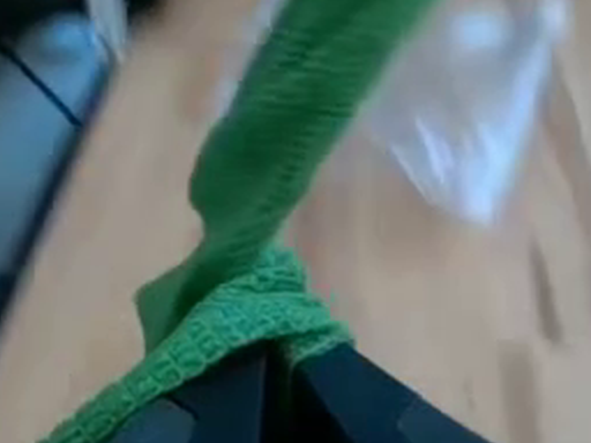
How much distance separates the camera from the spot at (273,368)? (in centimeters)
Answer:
Approximately 8.6 cm.
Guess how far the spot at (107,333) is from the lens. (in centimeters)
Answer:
33.3 cm, roughly.
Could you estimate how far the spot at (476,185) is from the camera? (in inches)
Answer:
The spot at (476,185) sits about 12.6 in away.
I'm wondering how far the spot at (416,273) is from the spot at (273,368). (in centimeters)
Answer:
roughly 21.8 cm
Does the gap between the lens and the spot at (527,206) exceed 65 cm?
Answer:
no
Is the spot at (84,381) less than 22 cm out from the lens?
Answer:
no
